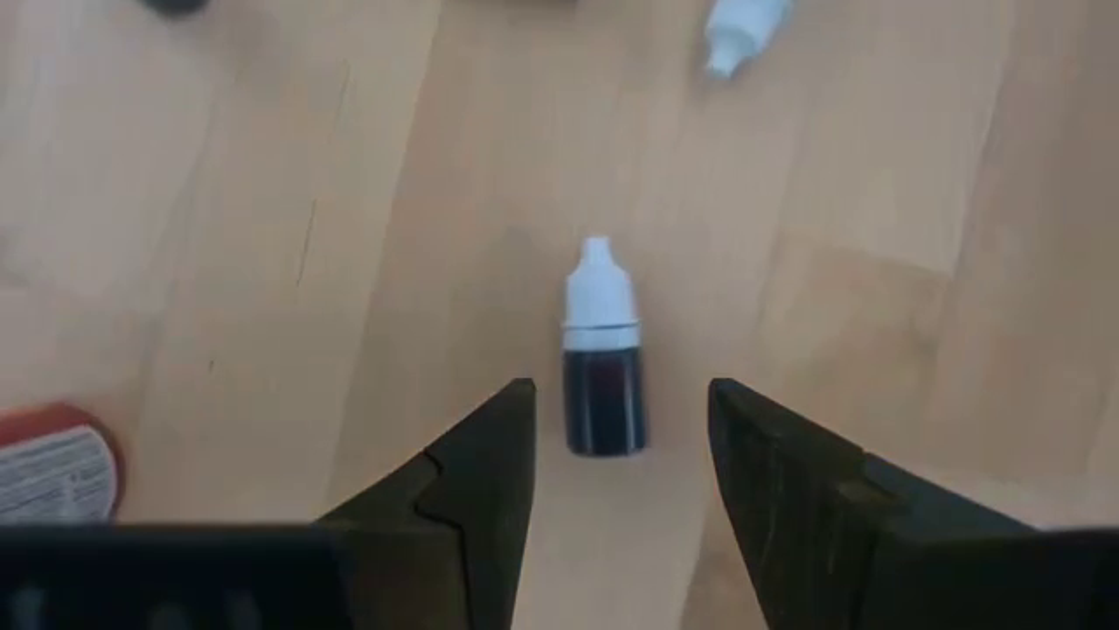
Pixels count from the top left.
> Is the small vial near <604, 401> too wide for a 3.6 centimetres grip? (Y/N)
N.
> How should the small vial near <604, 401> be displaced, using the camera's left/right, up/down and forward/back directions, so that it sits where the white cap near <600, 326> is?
0.1 centimetres left, then 1.6 centimetres up, then 0.0 centimetres forward.
